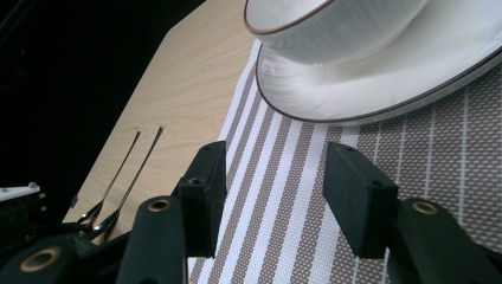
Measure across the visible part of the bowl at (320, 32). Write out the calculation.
Real size ≈ 8.1 cm
Opposite edges: (251, 32), (401, 32)
Size in the image = 401 - 251 = 150 px
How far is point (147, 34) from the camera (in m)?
1.265
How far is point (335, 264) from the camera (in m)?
0.131
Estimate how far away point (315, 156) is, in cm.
17.1
